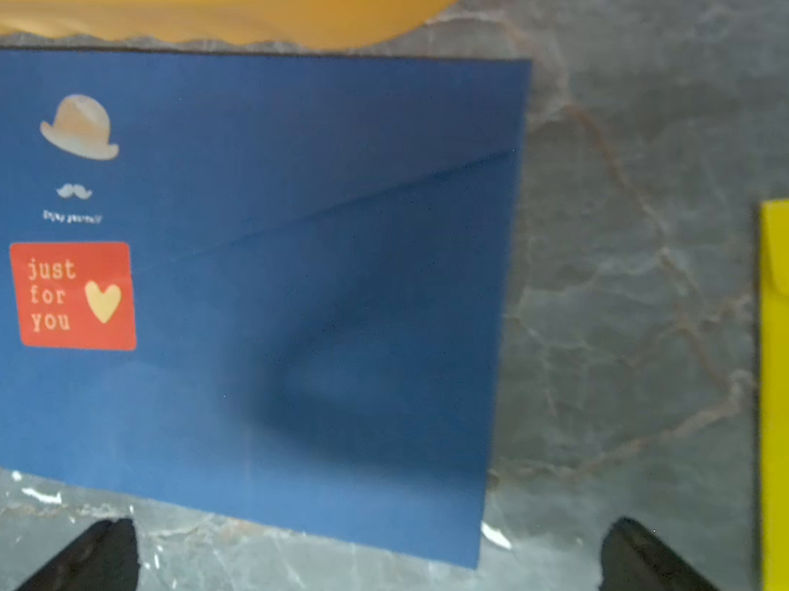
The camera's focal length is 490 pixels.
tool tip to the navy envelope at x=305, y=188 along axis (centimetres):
5
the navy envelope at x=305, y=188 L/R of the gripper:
left
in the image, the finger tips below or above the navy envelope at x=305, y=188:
below
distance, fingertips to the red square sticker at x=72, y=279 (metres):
0.10
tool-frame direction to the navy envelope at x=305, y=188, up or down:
up
